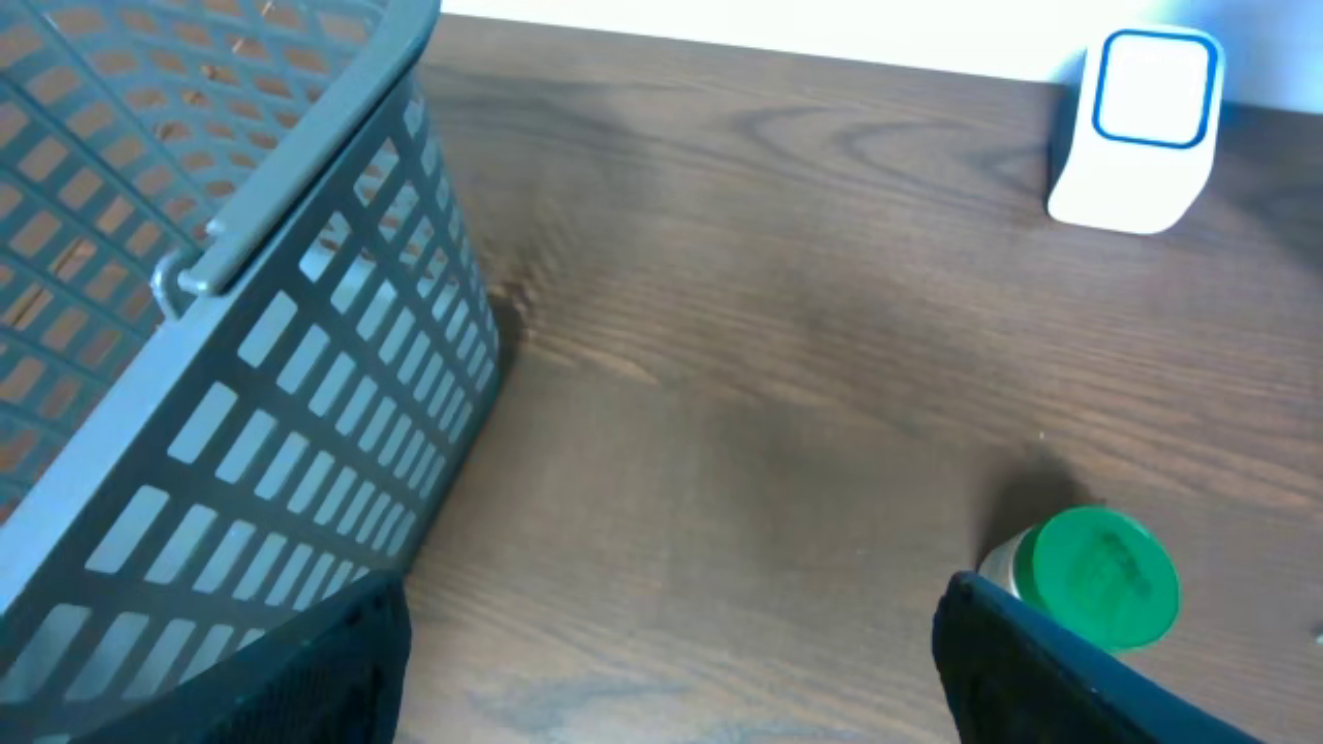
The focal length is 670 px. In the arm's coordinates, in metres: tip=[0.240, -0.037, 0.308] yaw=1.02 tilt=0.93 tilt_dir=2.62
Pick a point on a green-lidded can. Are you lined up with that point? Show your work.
Green-lidded can: pixel (1086, 567)
Where the gripper would land, going straight down: (685, 691)
Error right in the image ≈ 0.193 m
Error up in the image ≈ 0.051 m
Image right, in the arm's axes = (cos(yaw), sin(yaw)) = (cos(1.02), sin(1.02)) = (0.523, 0.852)
Image up, in the arm's axes = (-sin(yaw), cos(yaw)) = (-0.852, 0.523)
Move = error right × image right + error up × image up = 0.193 × (0.523, 0.852) + 0.051 × (-0.852, 0.523) = (0.057, 0.191) m
Goal = tip + move = (0.240, -0.037) + (0.057, 0.191) = (0.297, 0.154) m
Length of the move = √(0.057² + 0.191²) = 0.199 m
Lined up (within 0.02 m)? 0.199 ≥ 0.02, so no
